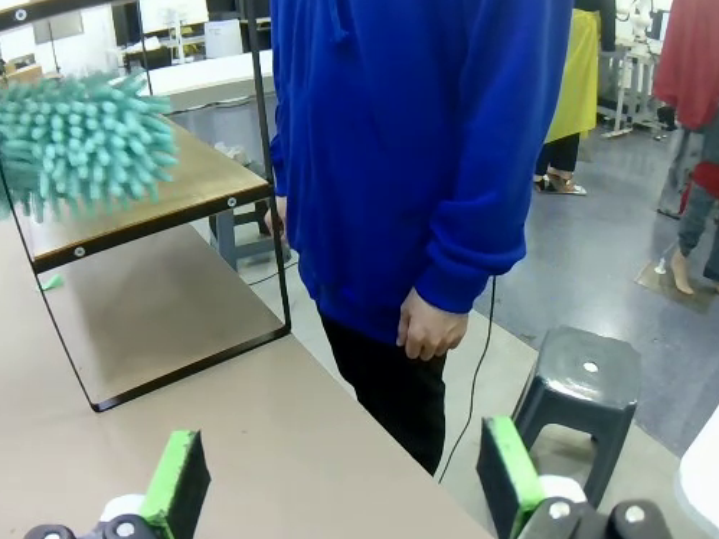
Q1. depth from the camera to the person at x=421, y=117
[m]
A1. 0.490

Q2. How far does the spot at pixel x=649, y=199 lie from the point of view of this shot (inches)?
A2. 114.0

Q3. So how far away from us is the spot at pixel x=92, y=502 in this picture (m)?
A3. 0.335

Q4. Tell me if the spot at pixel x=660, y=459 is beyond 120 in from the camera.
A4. no

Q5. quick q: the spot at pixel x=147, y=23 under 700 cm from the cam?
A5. yes

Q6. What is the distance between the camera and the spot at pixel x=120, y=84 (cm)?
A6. 33.5

